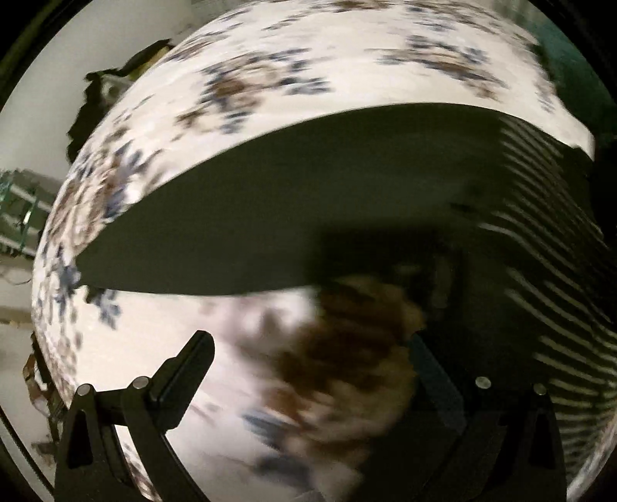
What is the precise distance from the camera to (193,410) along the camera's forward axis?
0.180 m

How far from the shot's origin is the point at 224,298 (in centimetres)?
19.8

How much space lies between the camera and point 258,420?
173 millimetres

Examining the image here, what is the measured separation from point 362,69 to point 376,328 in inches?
12.71

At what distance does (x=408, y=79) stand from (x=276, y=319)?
1.115ft

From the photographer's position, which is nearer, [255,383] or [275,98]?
[255,383]

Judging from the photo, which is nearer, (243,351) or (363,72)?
(243,351)

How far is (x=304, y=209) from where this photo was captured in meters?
0.194

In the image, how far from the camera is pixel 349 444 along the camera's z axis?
152 millimetres

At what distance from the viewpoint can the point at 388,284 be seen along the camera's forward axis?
0.180 m

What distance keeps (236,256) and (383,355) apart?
0.147m

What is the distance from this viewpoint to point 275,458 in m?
0.163

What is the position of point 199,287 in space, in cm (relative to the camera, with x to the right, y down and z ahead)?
(-10.3, 2.2, 20.2)

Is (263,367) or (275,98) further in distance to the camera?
(275,98)

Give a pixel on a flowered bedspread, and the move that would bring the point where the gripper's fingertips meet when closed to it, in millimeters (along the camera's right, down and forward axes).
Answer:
[316,70], offset (9, -296, 111)

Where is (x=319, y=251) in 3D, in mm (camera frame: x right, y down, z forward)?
(7, -10, 192)

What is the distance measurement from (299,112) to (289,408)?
0.298 m

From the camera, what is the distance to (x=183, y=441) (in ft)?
0.563
